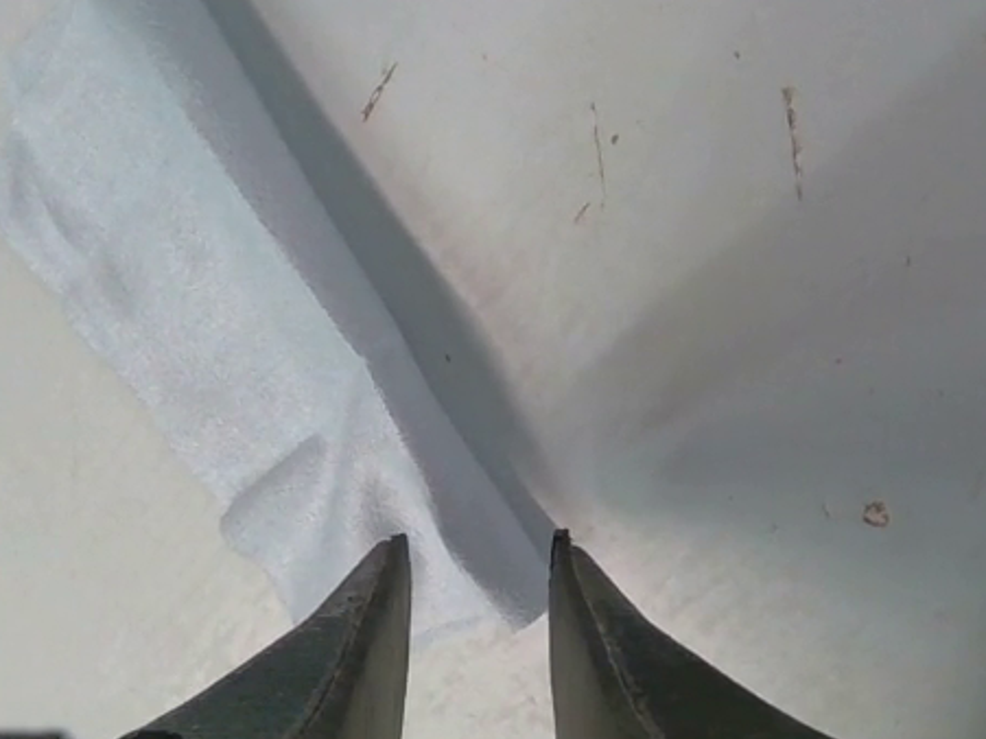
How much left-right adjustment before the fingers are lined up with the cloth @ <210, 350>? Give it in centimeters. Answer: 5.2cm to the left
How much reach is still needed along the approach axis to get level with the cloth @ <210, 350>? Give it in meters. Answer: 0.052m
